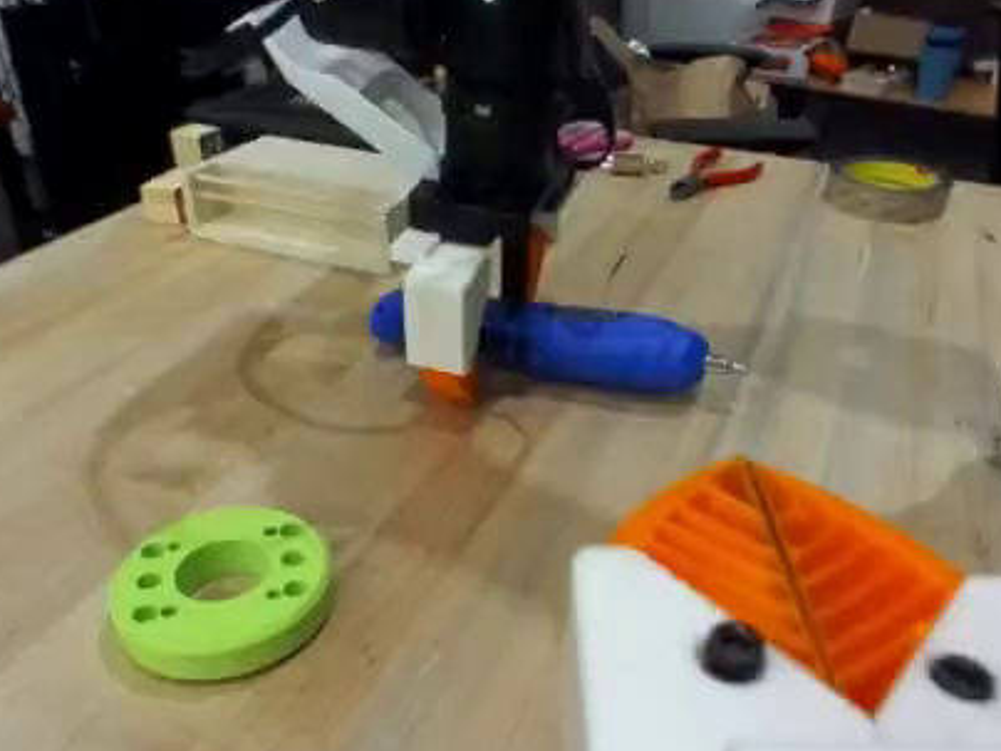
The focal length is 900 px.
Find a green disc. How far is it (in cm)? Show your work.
Location: (221, 596)
Endpoints: (110, 594), (330, 594)
Size in the image = 330 - 110 = 220 px
Real size ≈ 8.7 cm
Distance from the camera = focal length * real size / size in the image = 900 * 8.7 / 220 = 35.6 cm
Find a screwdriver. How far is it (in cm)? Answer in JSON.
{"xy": [595, 348], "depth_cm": 51.6}
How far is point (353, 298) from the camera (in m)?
0.64
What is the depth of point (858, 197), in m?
0.80
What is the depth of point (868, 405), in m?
0.53
